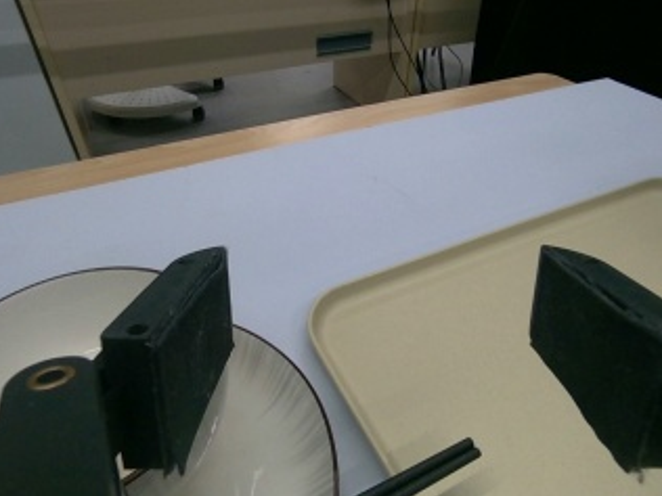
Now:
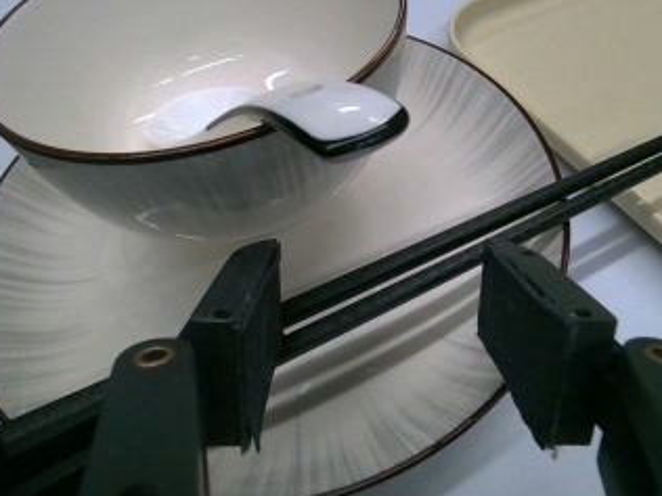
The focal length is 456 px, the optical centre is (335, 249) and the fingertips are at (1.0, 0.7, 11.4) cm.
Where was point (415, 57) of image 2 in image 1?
[265, 356]
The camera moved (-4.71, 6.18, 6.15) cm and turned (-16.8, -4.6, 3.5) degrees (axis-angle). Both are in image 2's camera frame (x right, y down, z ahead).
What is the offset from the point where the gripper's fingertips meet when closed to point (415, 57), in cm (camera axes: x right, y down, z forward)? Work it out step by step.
Same point in image 1: (265, 356)
Lens distortion: small
With the camera's turn undone = (265, 356) rotated by (16.8, 4.6, -3.5) degrees = (306, 223)
Parallax in y = 223 - 57 = 166 px
Pixels from centre = 223 - 249 = -26 px
Depth = (focal length * move down - pixels from centre * move ahead) / parallax = (456 * 6.18 - (-26) * 6.15) / 166 = (2818.08 - (-159.9)) / 166 = 2977.98 / 166 = 17.9 cm
Right of the camera = (x - centre x) * depth / focal length = (415 - 335) * 17.9 / 456 = 3.1 cm
Down from the camera = (y - centre y) * depth / focal length = (57 - 249) * 17.9 / 456 = -7.5 cm
From the fingertips = (right, down, depth) - fingertips = (3.1, -7.5, 17.9) - (1.0, 0.7, 11.4) = (2.1, -8.2, 6.5) cm
Between the fingers? no
